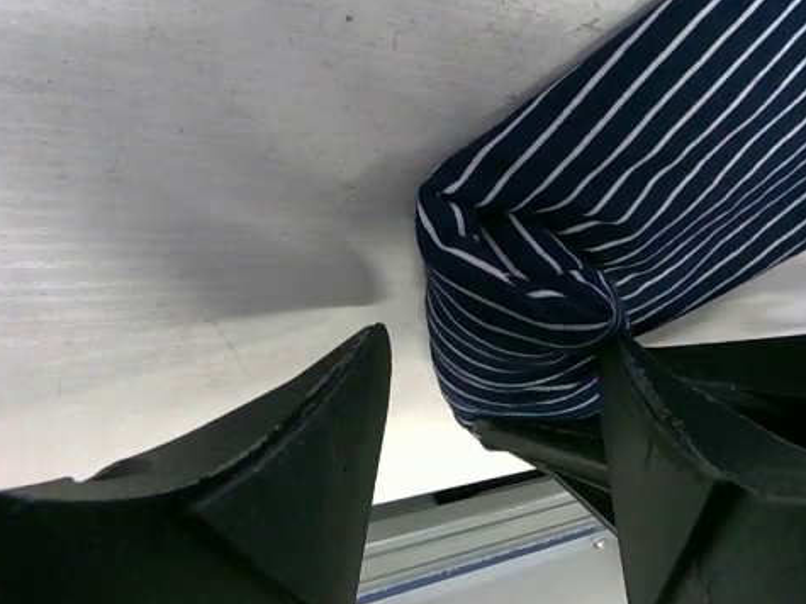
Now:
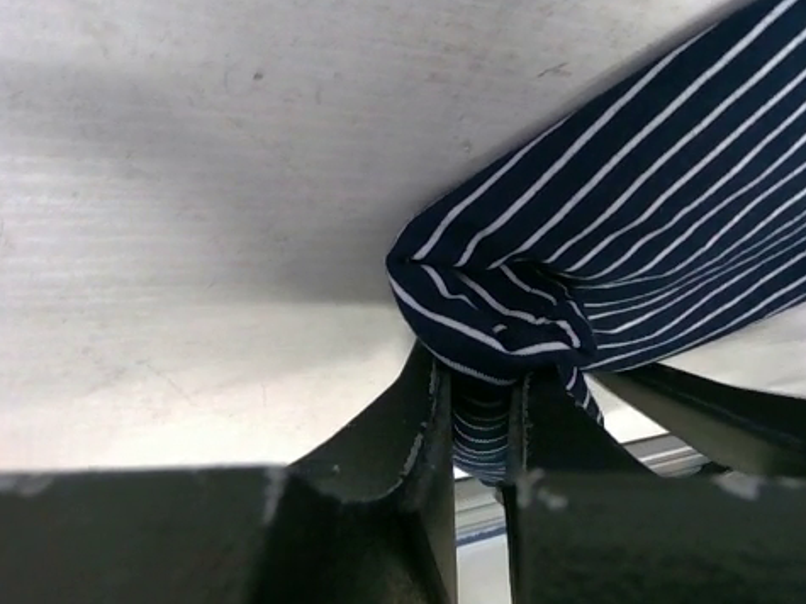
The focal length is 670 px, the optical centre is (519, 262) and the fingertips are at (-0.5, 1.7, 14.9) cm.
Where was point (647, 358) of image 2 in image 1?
[668, 318]
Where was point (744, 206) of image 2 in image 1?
[743, 142]
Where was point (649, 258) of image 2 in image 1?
[663, 198]
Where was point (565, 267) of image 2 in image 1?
[587, 208]
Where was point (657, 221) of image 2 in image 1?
[668, 155]
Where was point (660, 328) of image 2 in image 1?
[676, 282]
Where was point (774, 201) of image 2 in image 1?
[770, 138]
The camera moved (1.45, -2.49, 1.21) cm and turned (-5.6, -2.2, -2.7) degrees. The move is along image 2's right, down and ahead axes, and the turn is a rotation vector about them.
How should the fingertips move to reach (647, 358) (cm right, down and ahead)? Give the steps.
In image 1: (668, 318)
Lens distortion: small
With the camera's turn undone = (668, 318) rotated by (5.6, 2.2, 2.7) degrees = (693, 260)
Disparity in y = 260 - 358 = -98 px
Pixels from centre = 260 - 262 = -2 px
Depth = (focal length * move down - pixels from centre * move ahead) / disparity = (670 * (-2.49) - (-2) * 1.21) / (-98) = (-1668.3 - (-2.42)) / (-98) = -1665.88 / (-98) = 17.0 cm
Right of the camera = (x - centre x) * depth / focal length = (647 - 519) * 17.0 / 670 = 3.2 cm
Down from the camera = (y - centre y) * depth / focal length = (358 - 262) * 17.0 / 670 = 2.4 cm
From the fingertips = (right, down, depth) - fingertips = (3.2, 2.4, 17.0) - (-0.5, 1.7, 14.9) = (3.7, 0.7, 2.1) cm
Is that point where the fingertips would close? no
